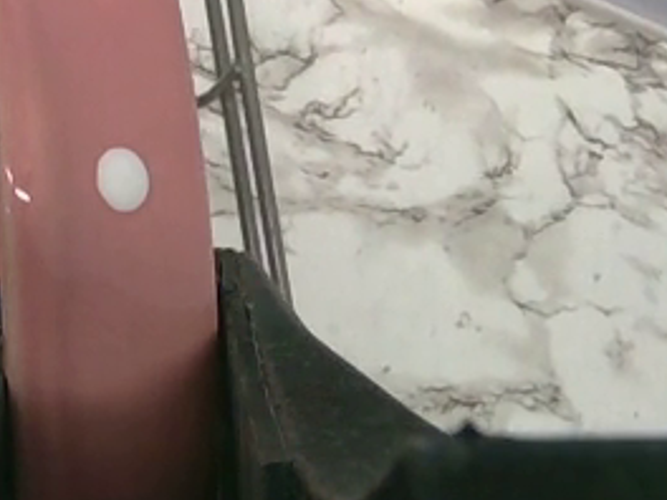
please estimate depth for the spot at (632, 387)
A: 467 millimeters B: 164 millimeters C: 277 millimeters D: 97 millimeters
A
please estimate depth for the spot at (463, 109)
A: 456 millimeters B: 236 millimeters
A
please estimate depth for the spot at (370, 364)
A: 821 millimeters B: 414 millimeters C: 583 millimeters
B
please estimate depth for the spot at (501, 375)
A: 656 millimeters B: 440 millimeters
B
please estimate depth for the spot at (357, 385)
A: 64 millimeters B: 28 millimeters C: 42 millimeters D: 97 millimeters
D
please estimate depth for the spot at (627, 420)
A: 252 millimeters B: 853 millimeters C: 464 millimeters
C
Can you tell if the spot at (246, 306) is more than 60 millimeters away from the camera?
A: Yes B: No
A
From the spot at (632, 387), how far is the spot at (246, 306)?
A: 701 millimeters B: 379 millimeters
B
